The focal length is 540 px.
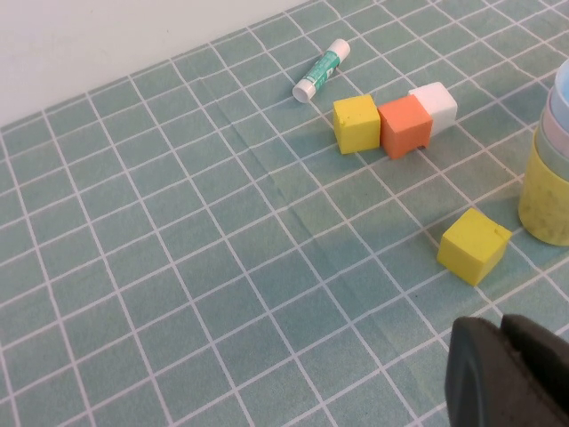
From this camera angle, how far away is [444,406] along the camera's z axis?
14.03 inches

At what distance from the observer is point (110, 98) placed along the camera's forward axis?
56.4 centimetres

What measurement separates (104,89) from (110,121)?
5.1cm

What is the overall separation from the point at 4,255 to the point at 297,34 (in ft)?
1.208

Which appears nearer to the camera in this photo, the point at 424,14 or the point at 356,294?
the point at 356,294

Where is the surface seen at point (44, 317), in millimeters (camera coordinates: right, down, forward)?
(-188, 76, 422)

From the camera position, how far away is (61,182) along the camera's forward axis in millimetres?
502

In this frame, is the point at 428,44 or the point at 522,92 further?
the point at 428,44

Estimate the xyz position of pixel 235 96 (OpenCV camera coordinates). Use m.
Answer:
(-0.052, -0.124, 0.549)

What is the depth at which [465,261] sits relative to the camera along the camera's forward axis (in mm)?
391

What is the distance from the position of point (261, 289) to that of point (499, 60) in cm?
33.7

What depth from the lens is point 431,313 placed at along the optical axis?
1.295 feet

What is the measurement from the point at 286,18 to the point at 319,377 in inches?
16.32

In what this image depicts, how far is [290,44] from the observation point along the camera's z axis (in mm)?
587

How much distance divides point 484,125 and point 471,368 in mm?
439

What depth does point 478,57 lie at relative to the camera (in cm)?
54.8

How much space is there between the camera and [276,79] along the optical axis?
55.7 centimetres

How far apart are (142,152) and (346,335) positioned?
264 millimetres

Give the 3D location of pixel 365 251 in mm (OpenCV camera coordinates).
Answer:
(63, 26, 430)

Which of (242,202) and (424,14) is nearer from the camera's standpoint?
(242,202)

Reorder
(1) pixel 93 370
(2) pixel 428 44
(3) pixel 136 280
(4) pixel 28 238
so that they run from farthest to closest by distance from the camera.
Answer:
(2) pixel 428 44 > (4) pixel 28 238 > (3) pixel 136 280 > (1) pixel 93 370

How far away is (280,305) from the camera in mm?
409

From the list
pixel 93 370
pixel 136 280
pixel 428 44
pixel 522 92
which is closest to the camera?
pixel 93 370
